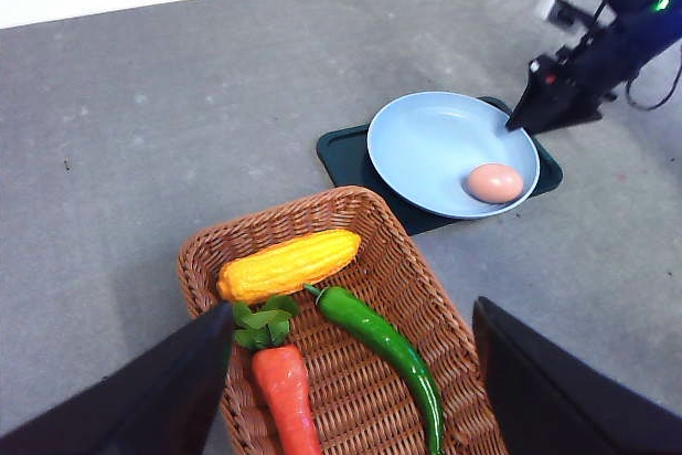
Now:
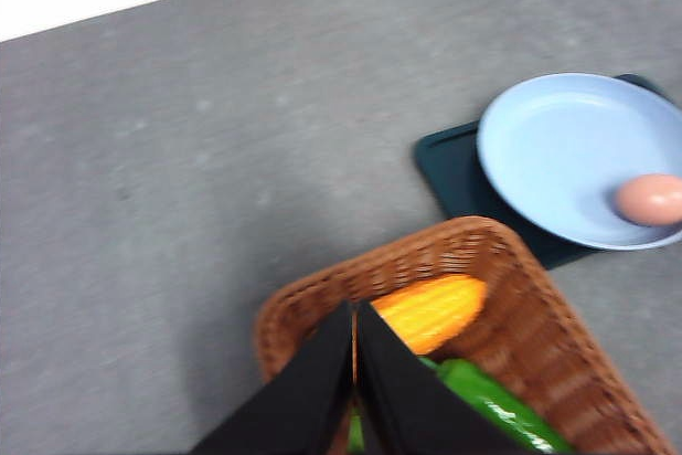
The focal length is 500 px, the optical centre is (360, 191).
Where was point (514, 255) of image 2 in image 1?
[381, 214]
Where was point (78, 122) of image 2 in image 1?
[28, 106]
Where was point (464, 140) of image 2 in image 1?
[358, 138]
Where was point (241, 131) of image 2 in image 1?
[173, 122]
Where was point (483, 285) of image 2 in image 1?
[360, 237]
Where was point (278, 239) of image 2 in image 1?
[201, 205]
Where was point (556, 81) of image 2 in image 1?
[430, 97]
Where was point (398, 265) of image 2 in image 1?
[295, 219]
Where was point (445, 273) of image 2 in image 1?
[332, 228]
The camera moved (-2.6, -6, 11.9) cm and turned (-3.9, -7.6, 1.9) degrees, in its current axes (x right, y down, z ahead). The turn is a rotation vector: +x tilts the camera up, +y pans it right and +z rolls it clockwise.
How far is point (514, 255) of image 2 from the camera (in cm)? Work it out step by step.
Match in image 1: (381, 214)
Lens distortion: small
Corrected for the turn = (381, 214) rotated by (3.9, 7.6, -1.9) degrees = (448, 178)
Shift in y = 178 - 255 = -77 px
Pixels from centre = 178 - 191 = -13 px
Depth = (focal length × move down - pixels from centre × move ahead) / shift = (500 × (-6) - (-13) × 11.9) / (-77) = (-3000 - (-154.7)) / (-77) = -2845.3 / (-77) = 37.0 cm
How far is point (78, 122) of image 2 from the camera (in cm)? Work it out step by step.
Match in image 1: (28, 106)
Lens distortion: small
Corrected for the turn = (28, 106) rotated by (3.9, 7.6, -1.9) degrees = (110, 88)
Shift in y = 88 - 122 = -34 px
Pixels from centre = 88 - 191 = -103 px
Depth = (focal length × move down - pixels from centre × move ahead) / shift = (500 × (-6) - (-103) × 11.9) / (-34) = (-3000 - (-1225.7)) / (-34) = -1774.3 / (-34) = 52.2 cm
